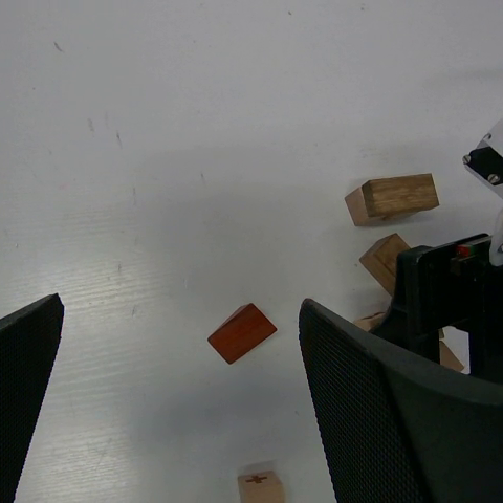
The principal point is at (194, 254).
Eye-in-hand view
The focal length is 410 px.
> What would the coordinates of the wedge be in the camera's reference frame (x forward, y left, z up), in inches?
(13.2, -1.5, -2.5)
